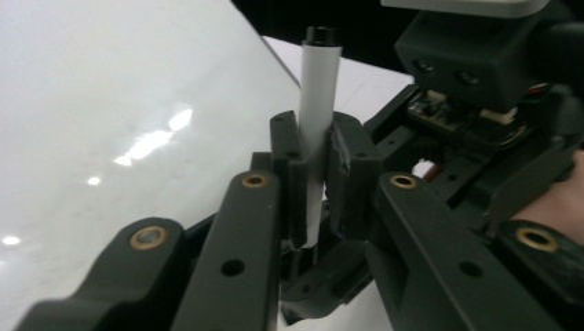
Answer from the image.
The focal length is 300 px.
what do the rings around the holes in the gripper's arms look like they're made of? they look like brass or some other gold-coloured metal.
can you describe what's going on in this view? a black robotic gripper is holding a slim white cylinder with a black end, which looks like a marker or pen. there's a shiny white surface with bright reflections on the left, and more dark mechanical parts on the right. a bit of what looks like skin shows at the right edge.
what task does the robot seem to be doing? gripping a white marker-like object
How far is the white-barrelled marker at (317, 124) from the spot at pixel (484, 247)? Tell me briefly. It comes to 6.1 centimetres.
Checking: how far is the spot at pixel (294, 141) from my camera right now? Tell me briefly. Close to 9.3 centimetres.
